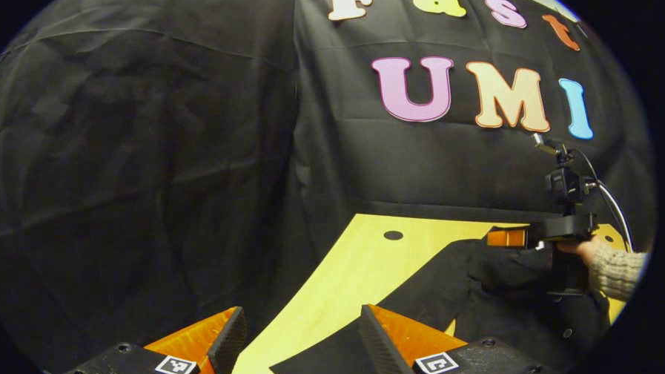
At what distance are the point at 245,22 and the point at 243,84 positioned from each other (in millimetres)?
283

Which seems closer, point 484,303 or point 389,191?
point 484,303

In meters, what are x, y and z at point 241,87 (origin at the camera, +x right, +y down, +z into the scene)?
(-0.256, -0.333, 0.592)

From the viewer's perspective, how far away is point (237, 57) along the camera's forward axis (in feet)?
1.833

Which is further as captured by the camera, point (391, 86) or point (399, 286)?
point (391, 86)

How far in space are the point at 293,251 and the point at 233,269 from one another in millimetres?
325

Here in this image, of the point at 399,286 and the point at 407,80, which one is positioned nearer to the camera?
the point at 399,286

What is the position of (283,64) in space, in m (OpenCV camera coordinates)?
(-0.172, -0.543, 0.782)

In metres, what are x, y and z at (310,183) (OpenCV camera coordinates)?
(-0.088, -0.015, 0.936)

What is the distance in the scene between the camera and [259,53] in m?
0.645

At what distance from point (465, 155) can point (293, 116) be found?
66.6 centimetres

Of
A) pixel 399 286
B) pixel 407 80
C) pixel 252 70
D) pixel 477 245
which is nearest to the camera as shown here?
pixel 399 286

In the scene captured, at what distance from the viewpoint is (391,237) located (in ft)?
1.854

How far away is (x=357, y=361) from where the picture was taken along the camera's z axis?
8.74 inches

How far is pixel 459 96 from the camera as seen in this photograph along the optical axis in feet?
2.320

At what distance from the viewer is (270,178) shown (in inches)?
29.36

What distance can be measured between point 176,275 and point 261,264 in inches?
12.72

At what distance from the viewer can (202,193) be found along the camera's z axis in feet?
1.619

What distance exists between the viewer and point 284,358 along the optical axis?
0.225 metres

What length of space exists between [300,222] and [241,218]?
0.327 m

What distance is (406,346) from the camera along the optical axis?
80 mm

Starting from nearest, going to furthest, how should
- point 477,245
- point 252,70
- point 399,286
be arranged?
point 399,286
point 477,245
point 252,70

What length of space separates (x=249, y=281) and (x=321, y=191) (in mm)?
482
